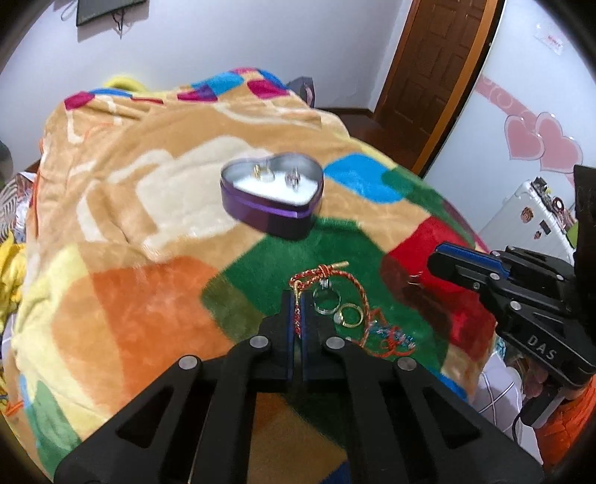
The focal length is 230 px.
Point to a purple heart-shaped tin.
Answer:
(274, 196)

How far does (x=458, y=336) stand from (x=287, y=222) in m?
0.184

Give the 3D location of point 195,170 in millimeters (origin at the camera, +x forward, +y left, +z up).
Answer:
(240, 120, 81)

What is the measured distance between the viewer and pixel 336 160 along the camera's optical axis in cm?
29.1

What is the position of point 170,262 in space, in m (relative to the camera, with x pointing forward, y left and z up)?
(0.160, 0.100, -0.017)

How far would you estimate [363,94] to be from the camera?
5.740 ft

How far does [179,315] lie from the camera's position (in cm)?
11.8

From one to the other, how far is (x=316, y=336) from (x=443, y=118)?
47.62 inches

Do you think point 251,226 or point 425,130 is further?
point 425,130

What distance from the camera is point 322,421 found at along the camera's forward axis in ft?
0.332

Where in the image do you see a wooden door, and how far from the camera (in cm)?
[428,75], 122.8 cm

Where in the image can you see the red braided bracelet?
(298, 317)

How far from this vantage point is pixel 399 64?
4.573 feet

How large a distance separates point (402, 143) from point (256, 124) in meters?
1.883

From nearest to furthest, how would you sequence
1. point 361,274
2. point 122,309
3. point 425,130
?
point 122,309
point 361,274
point 425,130

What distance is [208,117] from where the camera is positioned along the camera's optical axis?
0.284 metres

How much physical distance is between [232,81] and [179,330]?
0.712m

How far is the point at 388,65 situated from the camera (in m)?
1.476

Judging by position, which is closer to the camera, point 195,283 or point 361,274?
point 195,283

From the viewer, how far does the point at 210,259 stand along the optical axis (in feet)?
0.559
